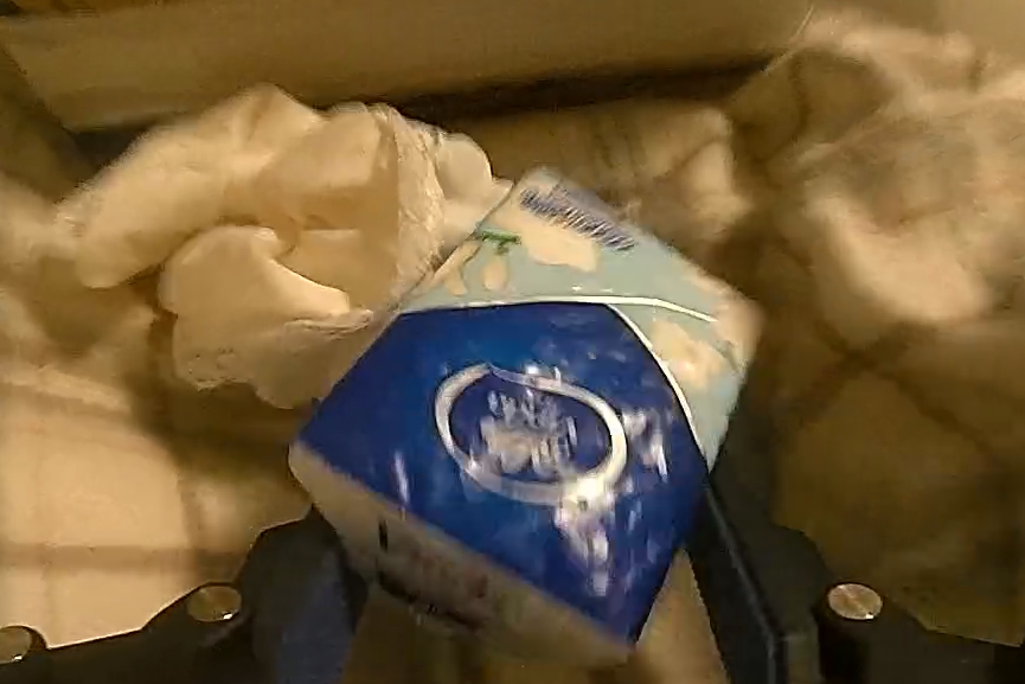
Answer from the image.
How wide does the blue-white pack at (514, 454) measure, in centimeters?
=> 5.1 cm.
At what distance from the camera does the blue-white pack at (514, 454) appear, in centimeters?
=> 9.2 cm.
